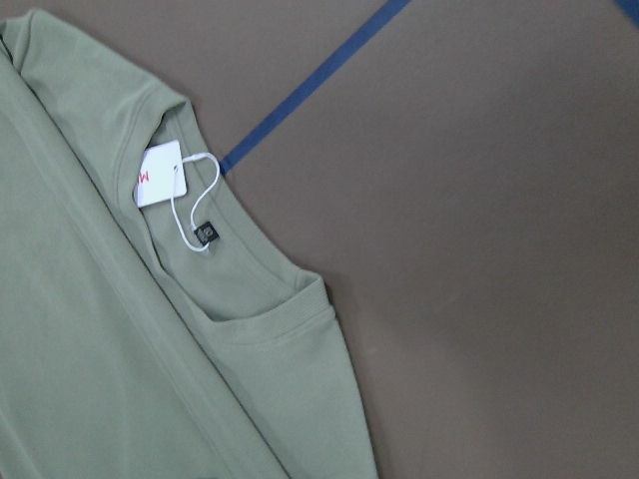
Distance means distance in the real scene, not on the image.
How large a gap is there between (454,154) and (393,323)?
0.107m

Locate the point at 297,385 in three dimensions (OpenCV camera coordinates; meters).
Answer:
(-0.016, 0.099, 0.309)

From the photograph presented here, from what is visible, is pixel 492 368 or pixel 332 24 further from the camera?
pixel 332 24

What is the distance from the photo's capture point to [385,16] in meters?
0.277

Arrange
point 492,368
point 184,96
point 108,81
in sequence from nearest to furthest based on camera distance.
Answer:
point 492,368 → point 184,96 → point 108,81

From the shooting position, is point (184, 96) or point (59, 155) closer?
point (184, 96)

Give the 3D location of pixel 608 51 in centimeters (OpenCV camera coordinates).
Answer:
(14.6, -9.5, 23.4)

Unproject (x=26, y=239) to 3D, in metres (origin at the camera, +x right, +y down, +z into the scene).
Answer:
(-0.259, 0.001, 0.406)

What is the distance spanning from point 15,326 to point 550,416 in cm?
43.4

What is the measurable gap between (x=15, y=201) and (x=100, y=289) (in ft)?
0.413

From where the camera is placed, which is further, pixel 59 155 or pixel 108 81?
pixel 59 155

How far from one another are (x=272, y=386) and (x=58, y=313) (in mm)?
208

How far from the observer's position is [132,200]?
353mm

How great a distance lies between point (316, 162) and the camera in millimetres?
297

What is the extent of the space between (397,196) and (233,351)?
0.159 meters

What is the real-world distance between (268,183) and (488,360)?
176 millimetres

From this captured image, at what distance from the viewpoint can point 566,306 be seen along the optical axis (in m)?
0.247

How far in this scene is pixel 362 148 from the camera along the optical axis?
285 millimetres

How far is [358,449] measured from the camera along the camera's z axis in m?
0.291

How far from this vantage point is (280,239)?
0.310 metres

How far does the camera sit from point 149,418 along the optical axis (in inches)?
14.19

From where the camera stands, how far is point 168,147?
0.337 m

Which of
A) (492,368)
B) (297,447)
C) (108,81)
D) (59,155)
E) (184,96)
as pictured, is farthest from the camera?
(59,155)
